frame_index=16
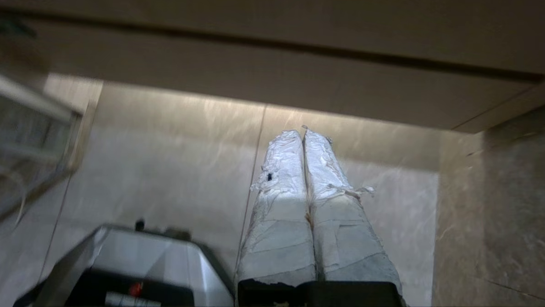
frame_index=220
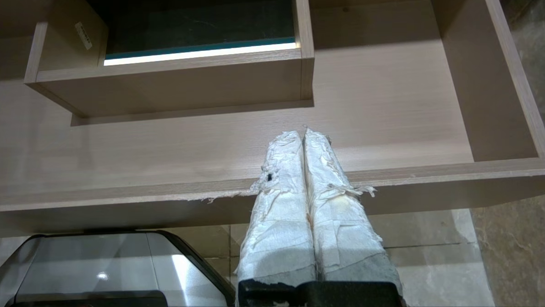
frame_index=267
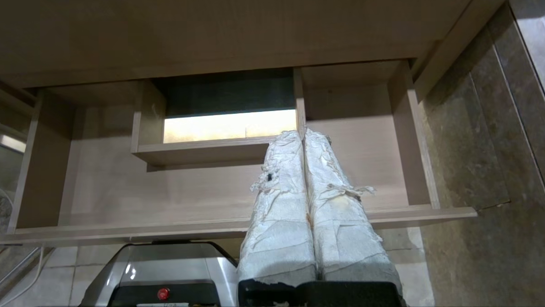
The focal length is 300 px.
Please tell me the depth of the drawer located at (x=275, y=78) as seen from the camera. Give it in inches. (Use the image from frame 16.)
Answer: 23.8 inches.
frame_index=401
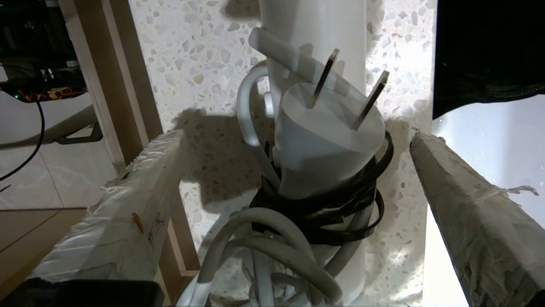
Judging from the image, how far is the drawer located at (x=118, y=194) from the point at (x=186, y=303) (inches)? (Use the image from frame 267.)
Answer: I'd say 13.1 inches.
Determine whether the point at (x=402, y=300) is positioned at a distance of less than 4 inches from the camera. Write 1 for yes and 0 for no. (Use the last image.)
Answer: 0
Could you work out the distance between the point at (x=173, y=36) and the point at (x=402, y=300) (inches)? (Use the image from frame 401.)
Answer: approx 7.8 inches
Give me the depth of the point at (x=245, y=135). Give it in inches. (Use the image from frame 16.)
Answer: The depth is 37.2 inches.
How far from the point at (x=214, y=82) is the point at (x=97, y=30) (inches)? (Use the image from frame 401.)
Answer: I get 19.2 inches.
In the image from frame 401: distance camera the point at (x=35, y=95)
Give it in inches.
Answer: 26.7 inches.
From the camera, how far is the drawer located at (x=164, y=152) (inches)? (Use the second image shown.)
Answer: Approximately 19.9 inches.
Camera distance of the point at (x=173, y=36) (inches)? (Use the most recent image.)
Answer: It's roughly 5.6 inches from the lens.
